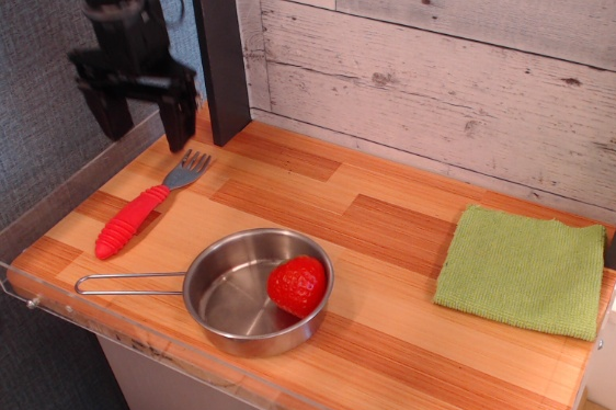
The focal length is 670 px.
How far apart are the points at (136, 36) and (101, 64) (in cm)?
4.2
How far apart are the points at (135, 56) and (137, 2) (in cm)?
3.5
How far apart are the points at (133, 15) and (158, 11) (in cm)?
3.8
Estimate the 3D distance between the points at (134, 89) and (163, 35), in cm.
4.4
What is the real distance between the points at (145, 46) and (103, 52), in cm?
2.9
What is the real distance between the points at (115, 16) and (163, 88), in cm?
6.6
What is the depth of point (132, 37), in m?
0.449
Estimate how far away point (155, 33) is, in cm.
47.3
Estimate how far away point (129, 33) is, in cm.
44.6
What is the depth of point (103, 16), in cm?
43.0
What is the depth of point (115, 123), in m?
0.517
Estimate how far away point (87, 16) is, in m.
0.436
